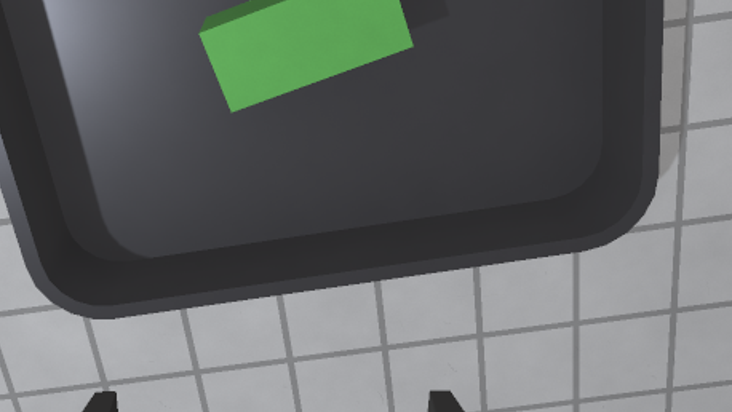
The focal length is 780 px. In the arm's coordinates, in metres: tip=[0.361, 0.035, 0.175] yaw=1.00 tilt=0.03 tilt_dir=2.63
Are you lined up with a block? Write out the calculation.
Block: pixel (306, 32)
Going straight down, the gripper lands at: (273, 65)
Offset right in the picture ≈ 0.012 m
Offset up in the picture ≈ 0.014 m
Picture right, in the arm's axes = (cos(yaw), sin(yaw)) = (cos(1.00), sin(1.00)) = (0.540, 0.841)
Picture up, in the arm's axes = (-sin(yaw), cos(yaw)) = (-0.841, 0.540)
Move = offset right × picture right + offset up × picture up = 0.012 × (0.540, 0.841) + 0.014 × (-0.841, 0.540) = (-0.005, 0.018) m
New position = tip + move = (0.361, 0.035) + (-0.005, 0.018) = (0.356, 0.053) m
Distance to move = √((-0.005)² + 0.018²) = 0.019 m
Lined up (within 0.02 m)? 0.019 < 0.02, so yes
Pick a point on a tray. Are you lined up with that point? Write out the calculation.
Tray: pixel (331, 160)
Going straight down, the gripper lands at: (273, 65)
Offset right in the picture ≈ 0.028 m
Offset up in the picture ≈ -0.057 m
Picture right, in the arm's axes = (cos(yaw), sin(yaw)) = (cos(1.00), sin(1.00)) = (0.540, 0.841)
Picture up, in the arm's axes = (-sin(yaw), cos(yaw)) = (-0.841, 0.540)
Move = offset right × picture right + offset up × picture up = 0.028 × (0.540, 0.841) + (-0.057) × (-0.841, 0.540) = (0.063, -0.007) m
New position = tip + move = (0.361, 0.035) + (0.063, -0.007) = (0.424, 0.028) m
Distance to move = √(0.063² + (-0.007)²) = 0.063 m
Lined up (within 0.02 m)? 0.063 ≥ 0.02, so no
